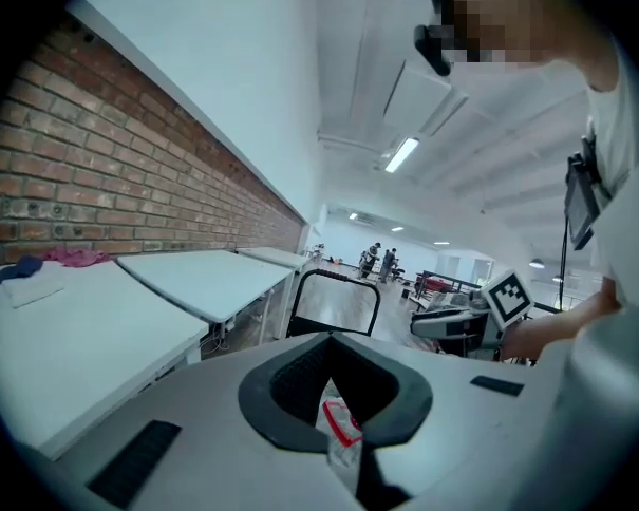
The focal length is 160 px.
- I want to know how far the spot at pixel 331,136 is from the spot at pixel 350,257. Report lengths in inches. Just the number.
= 149.2
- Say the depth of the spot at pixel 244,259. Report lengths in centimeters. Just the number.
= 110.6
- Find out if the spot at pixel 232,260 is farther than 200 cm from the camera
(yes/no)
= no
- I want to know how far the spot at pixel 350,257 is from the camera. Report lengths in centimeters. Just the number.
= 541.6
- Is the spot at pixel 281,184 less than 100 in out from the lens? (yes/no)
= yes
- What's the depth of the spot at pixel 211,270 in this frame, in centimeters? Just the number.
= 66.7
